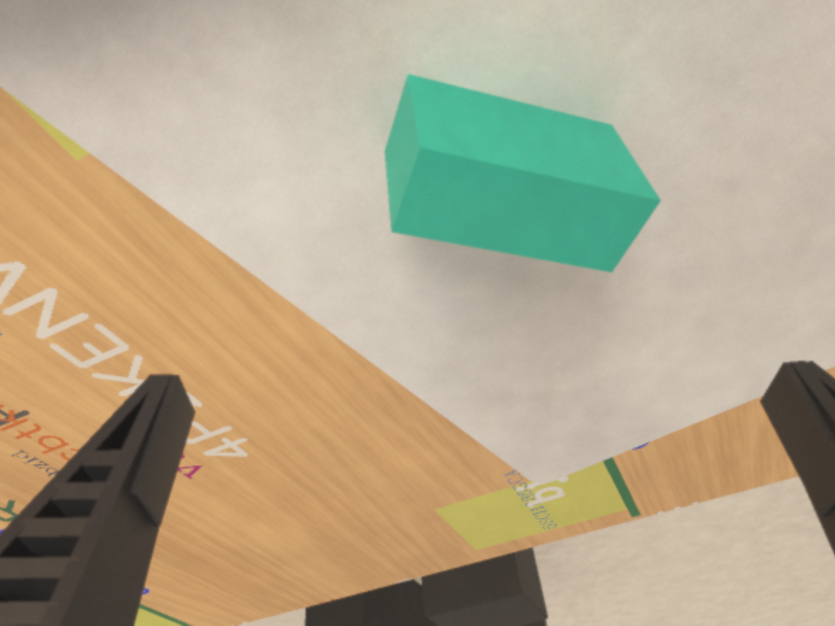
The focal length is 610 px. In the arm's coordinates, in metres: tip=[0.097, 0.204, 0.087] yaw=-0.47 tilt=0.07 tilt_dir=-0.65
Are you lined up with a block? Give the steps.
Block: pixel (511, 178)
Spot straight below the gripper: (444, 224)
Offset right in the image ≈ 0.015 m
Offset up in the image ≈ 0.012 m
Image right, in the arm's axes = (cos(yaw), sin(yaw)) = (cos(-0.47), sin(-0.47)) = (0.892, -0.453)
Image up, in the arm's axes = (-sin(yaw), cos(yaw)) = (0.453, 0.892)
Move = offset right * image right + offset up * image up = 0.015 * (0.892, -0.453) + 0.012 * (0.453, 0.892) = (0.019, 0.004) m
Goal = tip + move = (0.097, 0.204) + (0.019, 0.004) = (0.116, 0.208) m
Length of the move = sqrt(0.019^2 + 0.004^2) = 0.019 m
Lined up (within 0.02 m)? 0.019 < 0.02, so yes
